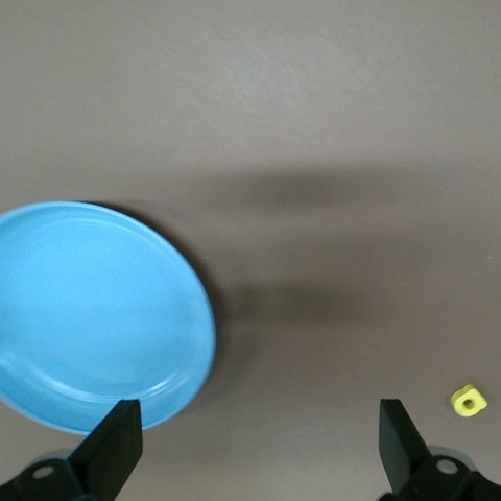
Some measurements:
Aligning the TCP with the blue plate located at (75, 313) requires a shift to the left.
The blue plate has a depth from the camera of 13 inches.
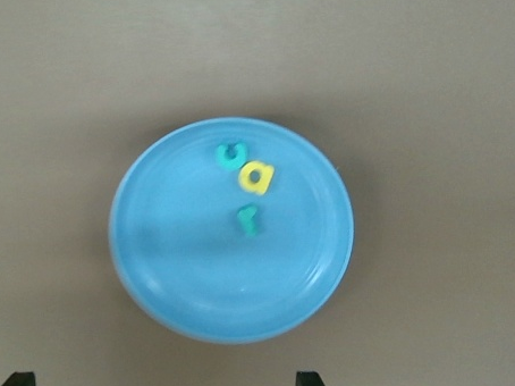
The blue plate located at (179, 256) has a depth from the camera of 15 inches.
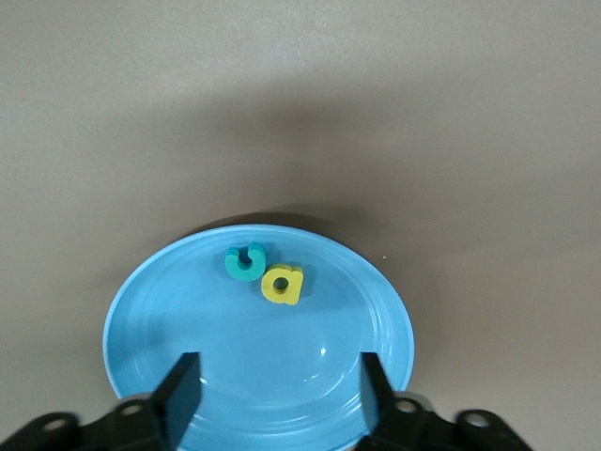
The blue plate located at (169, 319) has a depth from the camera of 9 inches.
